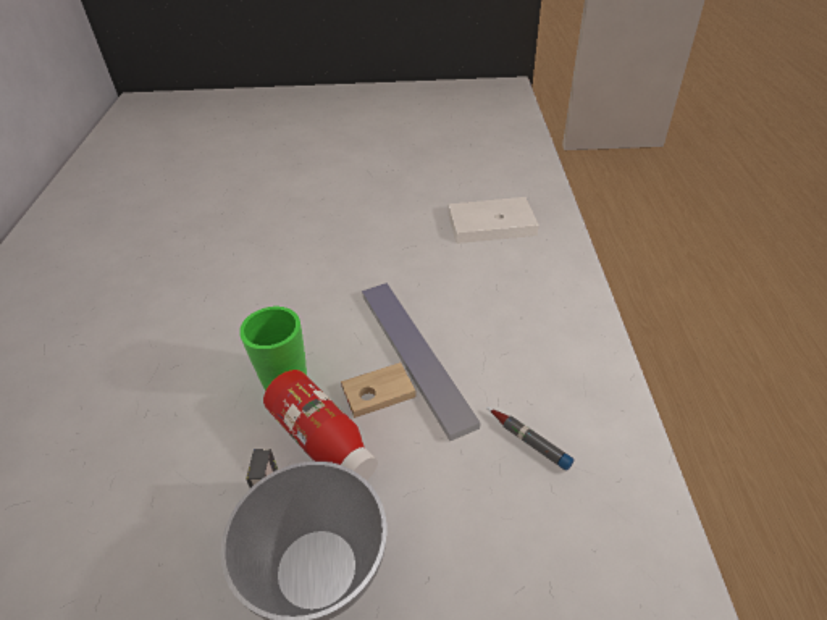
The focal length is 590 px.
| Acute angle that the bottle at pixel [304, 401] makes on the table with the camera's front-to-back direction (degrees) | 40 |
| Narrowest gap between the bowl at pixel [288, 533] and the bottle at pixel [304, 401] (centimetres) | 1.5 |
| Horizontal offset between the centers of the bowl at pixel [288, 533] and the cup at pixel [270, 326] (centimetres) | 19.6 |
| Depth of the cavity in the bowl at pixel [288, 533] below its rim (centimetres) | 5.7 |
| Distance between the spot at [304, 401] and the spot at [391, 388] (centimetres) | 9.0 |
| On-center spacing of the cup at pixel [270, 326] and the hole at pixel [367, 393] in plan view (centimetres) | 8.9 |
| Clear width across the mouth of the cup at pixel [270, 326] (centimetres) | 4.7 |
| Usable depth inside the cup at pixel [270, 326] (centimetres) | 6.9 |
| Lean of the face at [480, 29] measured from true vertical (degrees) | 0 |
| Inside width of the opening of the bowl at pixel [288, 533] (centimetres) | 10.7 |
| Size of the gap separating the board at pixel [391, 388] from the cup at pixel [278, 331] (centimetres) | 3.6 |
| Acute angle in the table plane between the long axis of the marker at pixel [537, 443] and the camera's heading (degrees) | 44 |
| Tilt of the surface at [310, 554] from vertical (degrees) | 90 |
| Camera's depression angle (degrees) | 44 |
